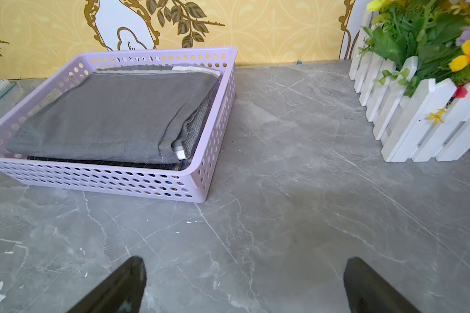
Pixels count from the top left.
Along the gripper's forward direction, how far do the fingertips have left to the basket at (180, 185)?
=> approx. 144 mm
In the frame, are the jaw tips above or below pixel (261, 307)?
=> above
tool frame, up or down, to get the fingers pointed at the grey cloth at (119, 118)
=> down
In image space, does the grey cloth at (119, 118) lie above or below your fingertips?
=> above
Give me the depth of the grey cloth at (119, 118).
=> approx. 332 mm
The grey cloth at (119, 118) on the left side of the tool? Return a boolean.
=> true
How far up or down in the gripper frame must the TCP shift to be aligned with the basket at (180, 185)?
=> 65 mm down
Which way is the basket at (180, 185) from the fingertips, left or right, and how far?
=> 71 mm to the left
